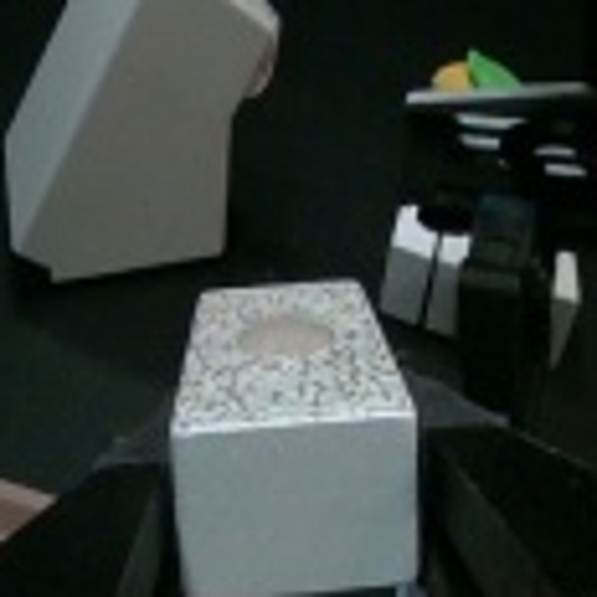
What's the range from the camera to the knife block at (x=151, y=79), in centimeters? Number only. 35.1
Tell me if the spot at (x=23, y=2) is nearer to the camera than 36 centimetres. no
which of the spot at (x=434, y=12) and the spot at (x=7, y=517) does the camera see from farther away spot at (x=434, y=12)
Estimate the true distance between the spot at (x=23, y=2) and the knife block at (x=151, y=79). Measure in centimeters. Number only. 22.4
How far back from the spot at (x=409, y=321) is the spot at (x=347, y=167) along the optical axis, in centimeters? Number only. 7.0
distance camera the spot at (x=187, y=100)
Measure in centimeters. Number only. 36.1
